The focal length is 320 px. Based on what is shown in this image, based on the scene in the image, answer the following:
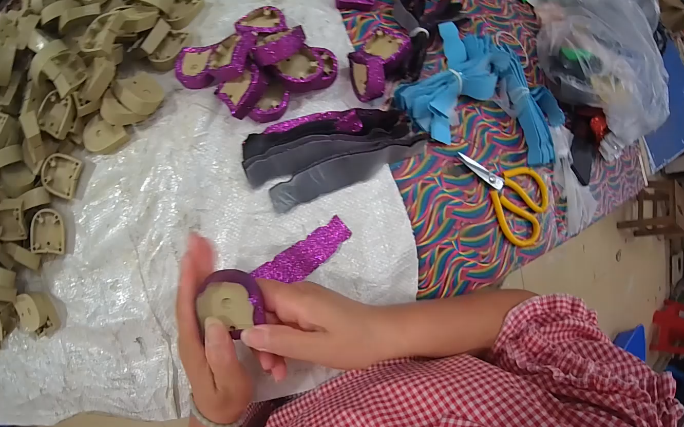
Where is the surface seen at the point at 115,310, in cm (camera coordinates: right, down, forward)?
(-26.5, 11.0, 28.5)

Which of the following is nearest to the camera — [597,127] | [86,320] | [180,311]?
[180,311]

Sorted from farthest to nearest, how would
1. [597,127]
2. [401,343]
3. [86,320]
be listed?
[597,127] > [86,320] > [401,343]

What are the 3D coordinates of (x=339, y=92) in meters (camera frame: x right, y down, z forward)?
(-0.003, -0.146, 0.361)

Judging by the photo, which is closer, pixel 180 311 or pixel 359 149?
pixel 180 311

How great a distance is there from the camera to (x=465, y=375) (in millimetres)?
211

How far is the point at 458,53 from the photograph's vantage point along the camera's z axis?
1.227 ft

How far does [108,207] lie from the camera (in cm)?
29.5

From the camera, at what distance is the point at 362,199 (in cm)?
35.4

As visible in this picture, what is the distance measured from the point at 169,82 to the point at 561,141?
1.894 ft

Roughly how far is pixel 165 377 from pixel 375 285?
26.4cm

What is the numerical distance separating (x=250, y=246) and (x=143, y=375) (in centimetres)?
21.2

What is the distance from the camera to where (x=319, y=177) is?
1.100 feet

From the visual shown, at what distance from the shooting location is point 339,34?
363mm

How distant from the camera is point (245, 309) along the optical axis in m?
0.216

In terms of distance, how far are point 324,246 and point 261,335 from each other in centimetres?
14.5

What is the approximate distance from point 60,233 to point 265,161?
27.5 cm

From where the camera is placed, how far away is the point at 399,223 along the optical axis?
1.150 feet

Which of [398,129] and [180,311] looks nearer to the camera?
[180,311]

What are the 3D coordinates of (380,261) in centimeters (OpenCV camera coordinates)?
(4.2, 5.2, 33.5)

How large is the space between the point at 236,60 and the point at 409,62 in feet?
0.664

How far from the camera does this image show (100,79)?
233mm

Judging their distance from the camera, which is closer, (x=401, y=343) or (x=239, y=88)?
(x=401, y=343)
